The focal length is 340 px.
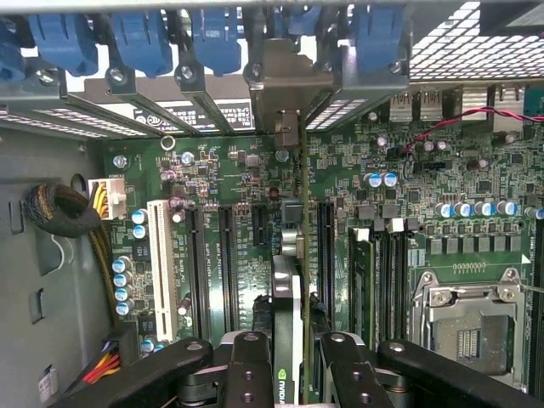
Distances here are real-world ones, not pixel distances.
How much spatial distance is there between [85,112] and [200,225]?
0.333ft

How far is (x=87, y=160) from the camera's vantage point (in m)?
0.20

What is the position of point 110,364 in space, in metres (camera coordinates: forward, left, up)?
(0.188, 0.091, -0.089)

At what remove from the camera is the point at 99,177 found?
0.21 metres

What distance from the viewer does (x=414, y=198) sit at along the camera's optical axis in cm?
21.2

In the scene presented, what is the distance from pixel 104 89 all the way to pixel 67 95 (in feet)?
0.03

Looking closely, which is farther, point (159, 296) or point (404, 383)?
point (159, 296)

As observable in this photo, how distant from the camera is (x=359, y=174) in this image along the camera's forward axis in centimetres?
21.0

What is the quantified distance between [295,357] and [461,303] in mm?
141

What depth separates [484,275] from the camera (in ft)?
0.71

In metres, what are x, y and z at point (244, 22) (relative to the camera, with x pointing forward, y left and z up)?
(0.091, 0.007, 0.051)

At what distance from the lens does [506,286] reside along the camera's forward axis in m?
0.22

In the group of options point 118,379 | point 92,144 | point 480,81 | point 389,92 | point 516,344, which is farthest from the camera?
point 516,344

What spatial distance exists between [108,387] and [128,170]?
0.494 ft

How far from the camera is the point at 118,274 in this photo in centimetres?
20.6

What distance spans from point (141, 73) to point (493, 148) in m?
0.21

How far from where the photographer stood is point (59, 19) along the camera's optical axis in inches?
3.19

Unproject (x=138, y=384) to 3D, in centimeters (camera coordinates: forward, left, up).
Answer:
(8.1, 3.2, -4.3)

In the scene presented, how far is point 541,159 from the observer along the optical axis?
0.21m

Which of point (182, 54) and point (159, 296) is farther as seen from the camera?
point (159, 296)

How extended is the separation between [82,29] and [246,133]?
12.4 cm

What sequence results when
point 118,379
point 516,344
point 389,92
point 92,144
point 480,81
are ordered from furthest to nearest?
point 516,344
point 92,144
point 480,81
point 389,92
point 118,379

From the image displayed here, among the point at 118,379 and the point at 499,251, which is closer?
the point at 118,379
